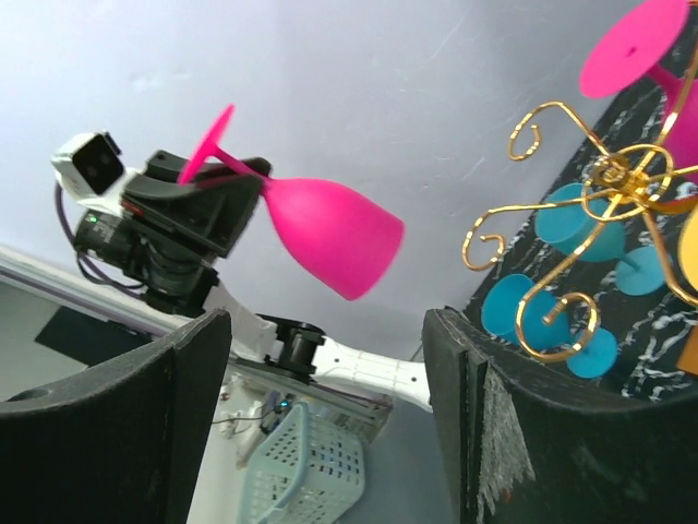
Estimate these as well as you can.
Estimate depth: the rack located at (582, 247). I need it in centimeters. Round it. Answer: About 28 centimeters.
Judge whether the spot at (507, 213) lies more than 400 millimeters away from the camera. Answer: yes
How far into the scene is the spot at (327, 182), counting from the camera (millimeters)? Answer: The spot at (327, 182) sits about 343 millimeters away.
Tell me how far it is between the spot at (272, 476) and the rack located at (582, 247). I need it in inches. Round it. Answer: I get 39 inches.
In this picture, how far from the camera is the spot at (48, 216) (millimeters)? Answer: Roughly 727 millimeters from the viewpoint.
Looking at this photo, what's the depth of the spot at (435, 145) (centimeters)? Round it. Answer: The depth is 79 centimeters.
